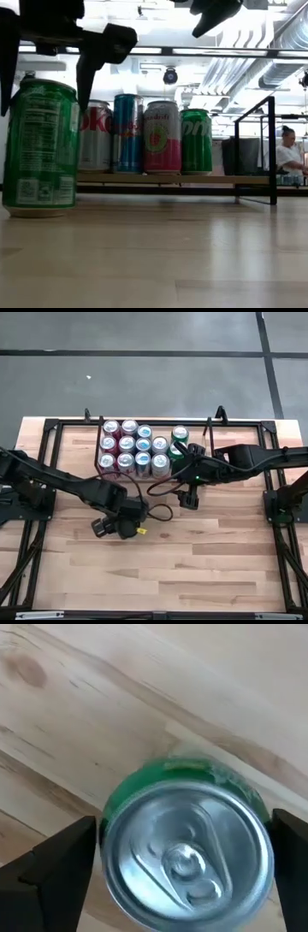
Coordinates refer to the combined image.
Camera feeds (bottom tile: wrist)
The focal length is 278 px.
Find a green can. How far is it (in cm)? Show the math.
Pixel: (185, 841)
Edge pixels: (101, 844), (270, 844)
Span in the image = 270 − 101 = 169 px
Real span ≈ 5.3 cm
Depth = focal length × real span ÷ span in the image = 278 × 5.3 ÷ 169 = 8.7 cm
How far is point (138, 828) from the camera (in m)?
0.089
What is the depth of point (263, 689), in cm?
19.1
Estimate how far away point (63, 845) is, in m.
0.078
